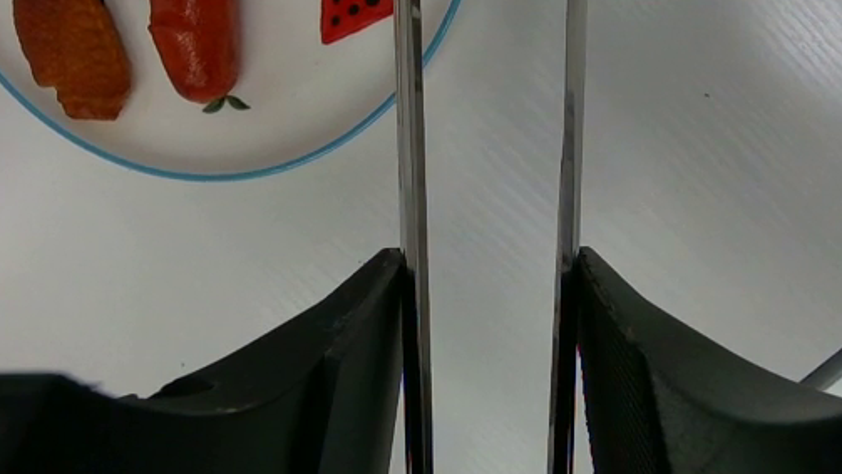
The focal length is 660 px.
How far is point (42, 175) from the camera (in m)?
0.27
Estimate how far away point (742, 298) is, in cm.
25.0
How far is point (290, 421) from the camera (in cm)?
6.7
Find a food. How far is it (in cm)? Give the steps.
Position in the image: (69, 41)
Edges: (22, 49), (109, 15)
Span in pixels = √((109 − 22)² + (49 − 15)²) = 93 px
Actual span ≈ 3.2 cm
Depth = focal length × actual span ÷ span in pixels = 660 × 3.2 ÷ 93 = 22.7 cm
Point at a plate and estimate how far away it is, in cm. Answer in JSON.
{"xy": [303, 96], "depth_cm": 24.5}
